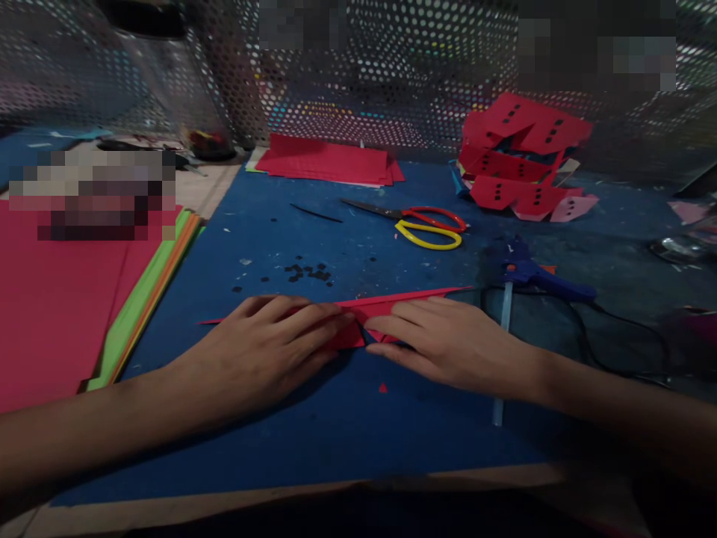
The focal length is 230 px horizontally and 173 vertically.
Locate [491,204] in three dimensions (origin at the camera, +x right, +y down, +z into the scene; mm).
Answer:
(209, -132, 354)

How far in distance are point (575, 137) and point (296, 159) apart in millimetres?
423

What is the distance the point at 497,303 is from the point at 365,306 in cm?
15.9

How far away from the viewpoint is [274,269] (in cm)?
27.8

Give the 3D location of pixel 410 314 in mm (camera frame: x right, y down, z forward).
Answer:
(46, 53, 200)

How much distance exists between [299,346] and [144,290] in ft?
0.616

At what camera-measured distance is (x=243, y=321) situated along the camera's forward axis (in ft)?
0.622

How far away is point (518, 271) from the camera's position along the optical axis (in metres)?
0.283

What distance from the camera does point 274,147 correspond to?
428 mm

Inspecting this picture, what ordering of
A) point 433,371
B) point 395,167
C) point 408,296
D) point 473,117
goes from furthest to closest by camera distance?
point 395,167 → point 473,117 → point 408,296 → point 433,371

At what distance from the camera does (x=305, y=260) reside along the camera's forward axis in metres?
0.290

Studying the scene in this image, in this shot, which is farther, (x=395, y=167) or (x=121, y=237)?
(x=395, y=167)

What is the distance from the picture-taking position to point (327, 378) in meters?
0.208

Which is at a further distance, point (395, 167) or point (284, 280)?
point (395, 167)

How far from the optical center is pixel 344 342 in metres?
0.220

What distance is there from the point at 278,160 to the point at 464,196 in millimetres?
337

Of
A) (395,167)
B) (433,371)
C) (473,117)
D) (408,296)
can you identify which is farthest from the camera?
(395,167)

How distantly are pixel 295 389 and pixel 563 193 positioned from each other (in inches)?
18.76

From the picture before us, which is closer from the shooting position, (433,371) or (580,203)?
(433,371)

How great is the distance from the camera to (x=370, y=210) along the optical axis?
352mm

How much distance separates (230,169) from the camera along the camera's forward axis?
1.311 feet

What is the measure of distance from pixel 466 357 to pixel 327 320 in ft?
0.384

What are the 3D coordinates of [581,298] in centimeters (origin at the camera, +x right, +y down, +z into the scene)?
(26.2, 4.6, 25.8)
